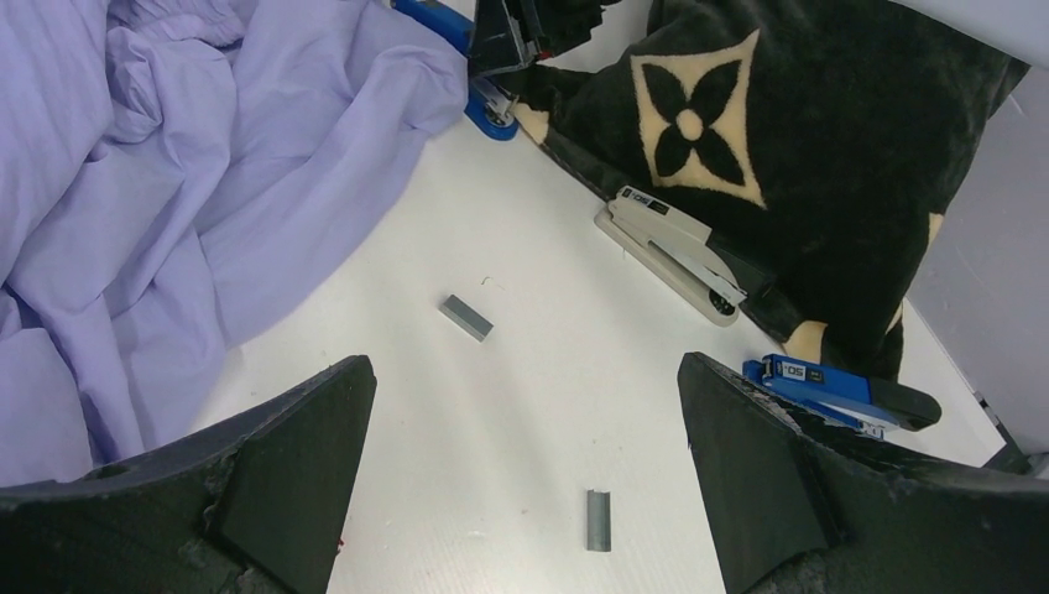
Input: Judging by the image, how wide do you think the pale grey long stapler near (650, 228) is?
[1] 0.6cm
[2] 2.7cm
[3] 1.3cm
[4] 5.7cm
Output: [4] 5.7cm
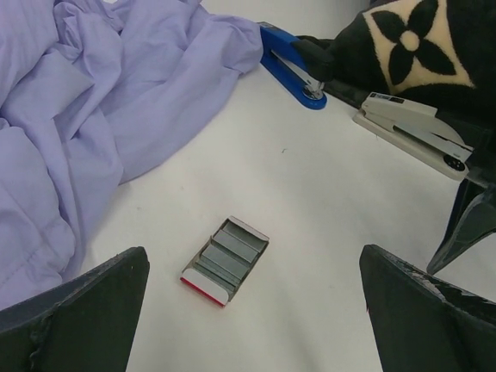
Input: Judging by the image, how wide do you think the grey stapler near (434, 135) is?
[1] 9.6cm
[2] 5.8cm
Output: [2] 5.8cm
